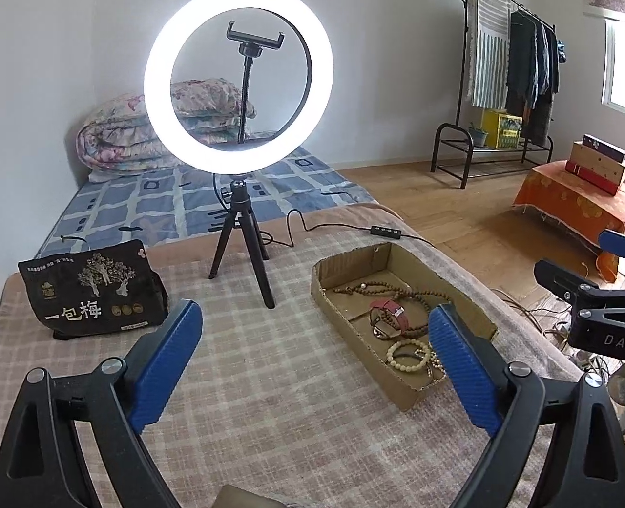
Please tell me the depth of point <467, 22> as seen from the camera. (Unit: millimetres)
about 1283 millimetres
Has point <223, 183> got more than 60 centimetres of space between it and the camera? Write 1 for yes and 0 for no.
1
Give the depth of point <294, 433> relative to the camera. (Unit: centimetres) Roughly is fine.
about 30 centimetres
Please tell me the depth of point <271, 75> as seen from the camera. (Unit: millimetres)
about 1462 millimetres
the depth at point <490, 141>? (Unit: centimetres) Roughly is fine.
about 183 centimetres
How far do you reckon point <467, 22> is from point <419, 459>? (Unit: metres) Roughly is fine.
about 2.14 metres
